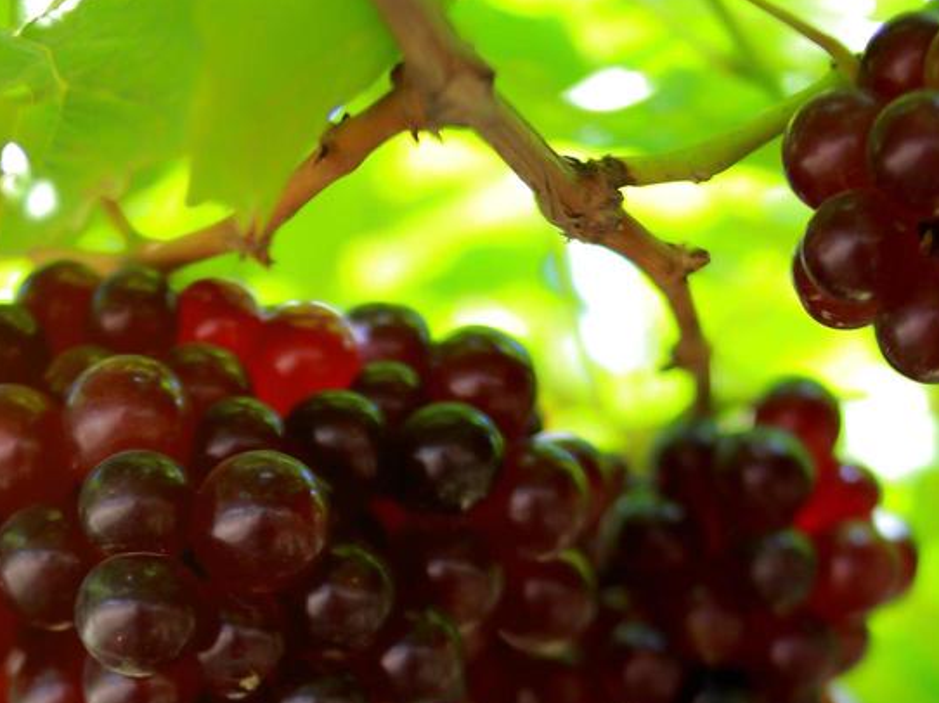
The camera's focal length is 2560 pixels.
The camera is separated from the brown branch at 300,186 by 0.385m.
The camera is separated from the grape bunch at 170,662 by 0.361m.
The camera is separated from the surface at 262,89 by 0.350m.
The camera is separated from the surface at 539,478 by 0.392m.
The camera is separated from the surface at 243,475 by 0.362m.
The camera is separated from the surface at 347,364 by 0.405m.
